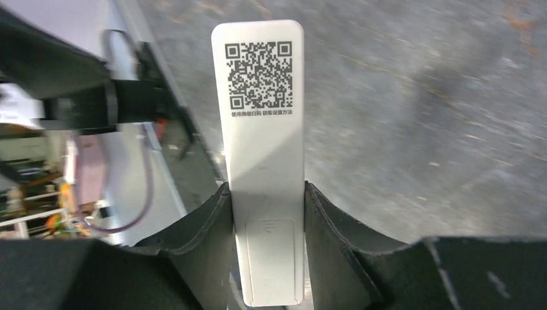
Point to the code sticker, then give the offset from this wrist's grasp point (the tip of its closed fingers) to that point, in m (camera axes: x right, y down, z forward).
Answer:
(258,75), offset (-0.004, -0.049, -0.038)

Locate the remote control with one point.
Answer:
(264, 148)

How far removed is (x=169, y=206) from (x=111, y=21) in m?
0.383

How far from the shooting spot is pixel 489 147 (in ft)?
0.538

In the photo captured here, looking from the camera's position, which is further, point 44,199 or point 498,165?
point 44,199

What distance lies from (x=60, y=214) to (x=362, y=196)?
148.33 inches

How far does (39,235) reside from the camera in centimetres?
311.3

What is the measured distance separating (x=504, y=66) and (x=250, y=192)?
0.156 meters

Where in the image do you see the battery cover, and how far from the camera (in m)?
[271,255], 0.146 m

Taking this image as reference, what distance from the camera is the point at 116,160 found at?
0.641 m

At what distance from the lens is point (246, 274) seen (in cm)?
15.2

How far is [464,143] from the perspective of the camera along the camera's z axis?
17.2 centimetres

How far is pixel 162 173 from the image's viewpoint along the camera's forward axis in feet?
1.563

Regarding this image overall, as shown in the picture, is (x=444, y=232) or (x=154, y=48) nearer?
(x=444, y=232)

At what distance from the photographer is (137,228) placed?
1.992 ft

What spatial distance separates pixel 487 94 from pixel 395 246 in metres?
0.146

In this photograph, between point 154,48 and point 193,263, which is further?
point 154,48

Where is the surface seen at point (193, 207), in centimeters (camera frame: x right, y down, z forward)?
(-11.6, 7.7, 41.2)

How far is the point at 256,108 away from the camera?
0.381 ft

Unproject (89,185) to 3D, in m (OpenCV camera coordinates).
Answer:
(-0.461, 0.076, 0.698)
